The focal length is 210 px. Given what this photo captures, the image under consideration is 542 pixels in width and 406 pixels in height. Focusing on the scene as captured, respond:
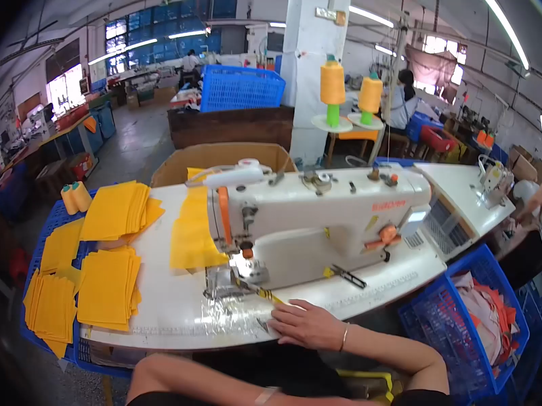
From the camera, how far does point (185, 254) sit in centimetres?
48.1

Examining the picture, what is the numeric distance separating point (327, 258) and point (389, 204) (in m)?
0.204

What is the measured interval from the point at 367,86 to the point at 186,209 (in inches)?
25.41

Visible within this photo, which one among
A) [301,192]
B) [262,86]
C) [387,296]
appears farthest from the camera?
[262,86]

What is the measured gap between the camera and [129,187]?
527 mm

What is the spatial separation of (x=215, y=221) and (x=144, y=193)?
0.403m

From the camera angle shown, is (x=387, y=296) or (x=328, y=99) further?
(x=328, y=99)

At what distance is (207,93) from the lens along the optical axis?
1.264 m

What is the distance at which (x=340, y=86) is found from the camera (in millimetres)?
465

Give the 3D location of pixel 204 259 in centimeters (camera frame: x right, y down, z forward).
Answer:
(-16.3, 13.7, 47.7)

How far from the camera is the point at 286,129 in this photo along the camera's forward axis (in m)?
1.572

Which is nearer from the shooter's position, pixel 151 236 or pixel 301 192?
pixel 301 192

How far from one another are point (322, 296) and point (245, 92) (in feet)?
4.422

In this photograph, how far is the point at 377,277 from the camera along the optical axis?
456mm

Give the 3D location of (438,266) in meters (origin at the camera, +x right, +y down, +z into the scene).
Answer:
(0.504, 0.193, 0.460)

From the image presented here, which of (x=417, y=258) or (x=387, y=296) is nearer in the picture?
(x=387, y=296)

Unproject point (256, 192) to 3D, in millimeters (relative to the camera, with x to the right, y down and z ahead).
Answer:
(-24, -16, 333)

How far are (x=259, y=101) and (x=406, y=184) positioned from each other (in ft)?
4.242

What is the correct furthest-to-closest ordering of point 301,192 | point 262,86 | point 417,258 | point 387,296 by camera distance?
point 262,86 → point 417,258 → point 387,296 → point 301,192

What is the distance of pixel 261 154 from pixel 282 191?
2.649 ft

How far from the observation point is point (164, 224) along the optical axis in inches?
21.59

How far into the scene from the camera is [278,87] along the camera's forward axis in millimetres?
1350

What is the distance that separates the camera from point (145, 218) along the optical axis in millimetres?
539
